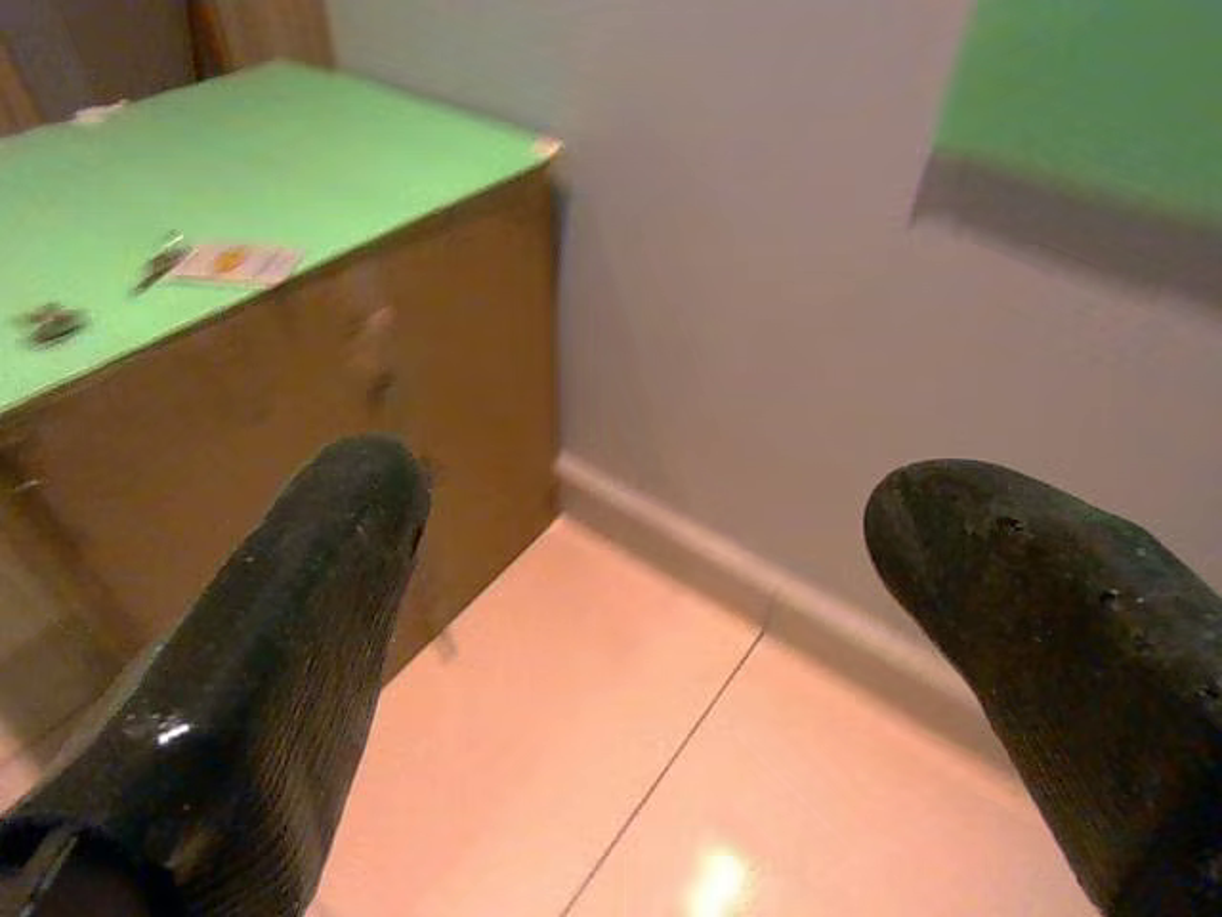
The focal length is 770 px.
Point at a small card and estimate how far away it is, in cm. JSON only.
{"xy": [214, 262], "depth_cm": 52.9}
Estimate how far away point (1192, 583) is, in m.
0.067
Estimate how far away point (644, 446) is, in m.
0.851
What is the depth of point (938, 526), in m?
0.088
